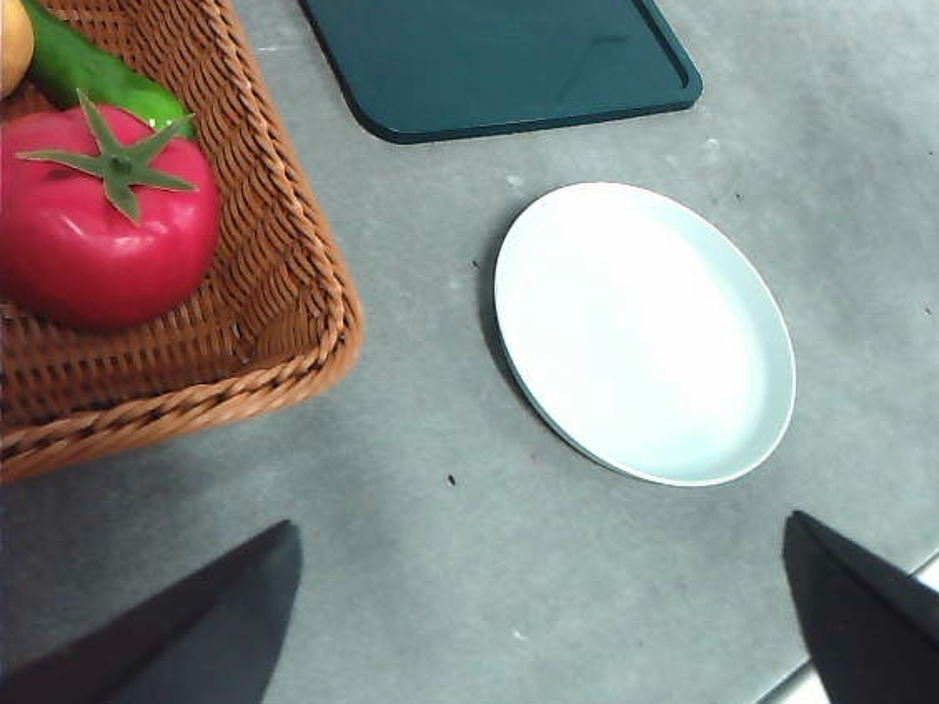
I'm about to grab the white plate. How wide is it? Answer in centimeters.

18.7

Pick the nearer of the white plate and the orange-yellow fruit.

orange-yellow fruit

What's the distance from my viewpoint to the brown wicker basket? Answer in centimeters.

30.1

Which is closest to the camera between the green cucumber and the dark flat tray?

green cucumber

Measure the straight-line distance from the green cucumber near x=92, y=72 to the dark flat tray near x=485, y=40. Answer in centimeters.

23.8

